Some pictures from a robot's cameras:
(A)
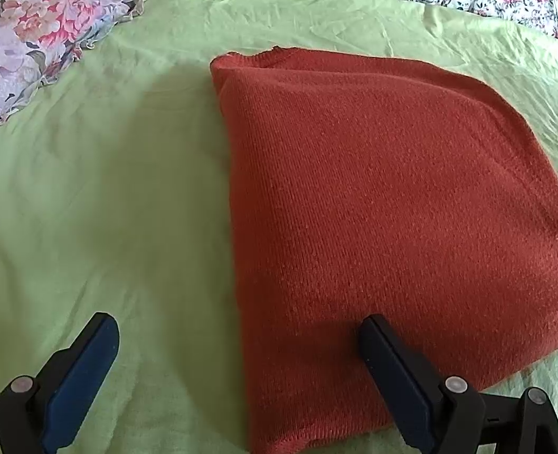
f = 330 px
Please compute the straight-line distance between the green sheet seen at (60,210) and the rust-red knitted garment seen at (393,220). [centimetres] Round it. 22 cm
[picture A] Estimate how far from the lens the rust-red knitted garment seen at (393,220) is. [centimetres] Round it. 15 cm
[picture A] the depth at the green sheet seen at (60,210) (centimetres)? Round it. 20 cm
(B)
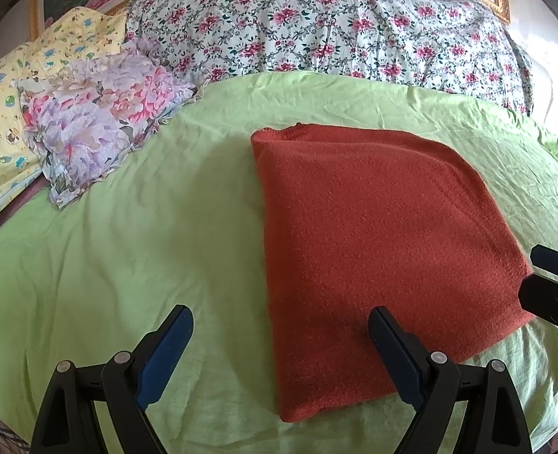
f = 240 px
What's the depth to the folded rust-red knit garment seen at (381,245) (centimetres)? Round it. 16 cm
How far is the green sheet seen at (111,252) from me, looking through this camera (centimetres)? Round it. 22 cm
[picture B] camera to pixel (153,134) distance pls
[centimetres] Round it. 41 cm
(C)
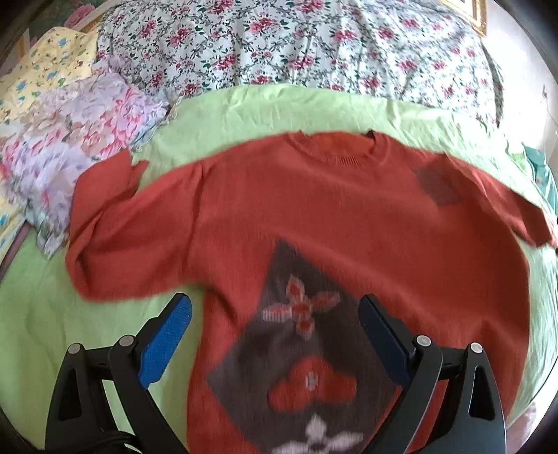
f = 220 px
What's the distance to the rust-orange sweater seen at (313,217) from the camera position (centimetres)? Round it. 24 cm
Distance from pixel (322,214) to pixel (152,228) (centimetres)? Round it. 21 cm
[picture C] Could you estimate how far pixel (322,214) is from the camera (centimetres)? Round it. 24 cm
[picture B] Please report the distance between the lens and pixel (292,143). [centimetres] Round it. 28 cm
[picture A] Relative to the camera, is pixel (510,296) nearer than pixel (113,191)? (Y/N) Y
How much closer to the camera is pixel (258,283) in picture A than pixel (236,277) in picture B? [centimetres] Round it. 4 cm
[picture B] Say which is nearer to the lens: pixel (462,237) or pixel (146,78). pixel (462,237)
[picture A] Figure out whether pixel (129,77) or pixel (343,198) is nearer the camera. pixel (343,198)
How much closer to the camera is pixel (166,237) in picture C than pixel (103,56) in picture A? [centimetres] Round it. 14 cm
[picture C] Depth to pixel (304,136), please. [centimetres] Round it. 32 cm
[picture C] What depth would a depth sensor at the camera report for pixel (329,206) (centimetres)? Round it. 24 cm
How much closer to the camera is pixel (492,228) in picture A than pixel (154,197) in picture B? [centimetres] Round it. 13 cm
